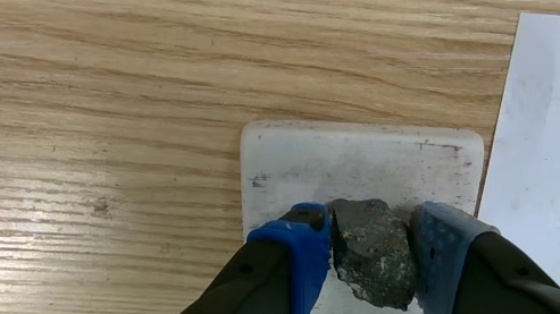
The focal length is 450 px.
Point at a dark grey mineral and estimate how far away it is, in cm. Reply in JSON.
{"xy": [369, 249], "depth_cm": 12.1}
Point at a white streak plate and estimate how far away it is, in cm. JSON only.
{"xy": [362, 161], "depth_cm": 11.1}
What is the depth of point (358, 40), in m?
0.111
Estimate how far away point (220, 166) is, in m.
0.124
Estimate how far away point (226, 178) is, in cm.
12.6
